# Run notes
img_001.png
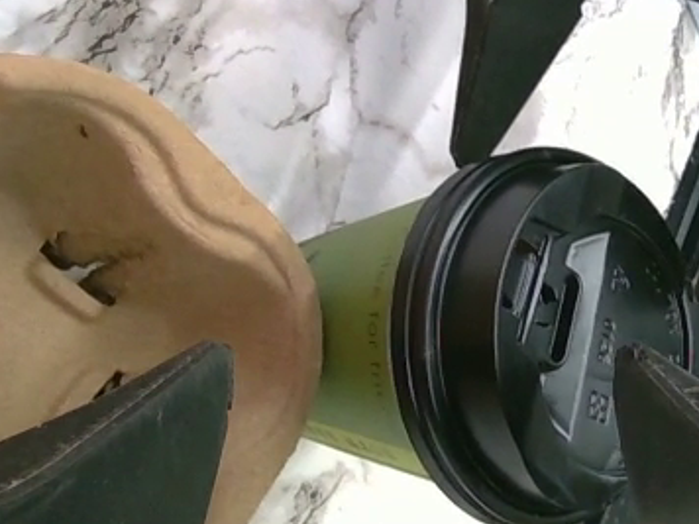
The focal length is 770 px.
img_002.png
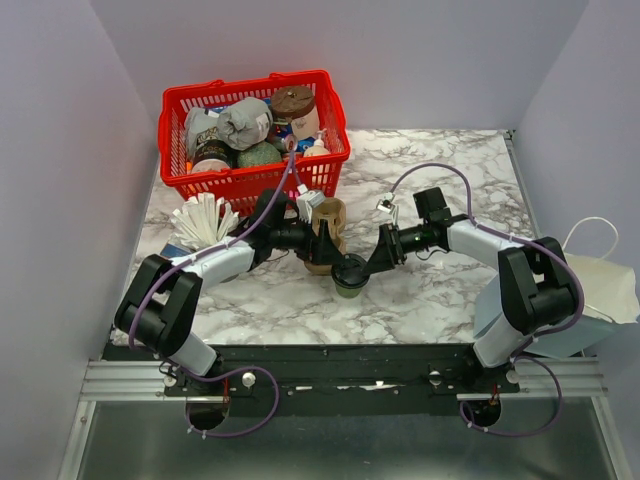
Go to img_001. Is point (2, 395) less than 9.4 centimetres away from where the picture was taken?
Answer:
no
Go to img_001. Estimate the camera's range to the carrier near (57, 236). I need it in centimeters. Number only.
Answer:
19.0
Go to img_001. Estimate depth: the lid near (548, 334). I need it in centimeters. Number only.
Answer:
15.8
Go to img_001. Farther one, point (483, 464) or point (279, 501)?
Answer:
point (279, 501)
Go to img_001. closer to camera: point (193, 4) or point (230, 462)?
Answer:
point (230, 462)
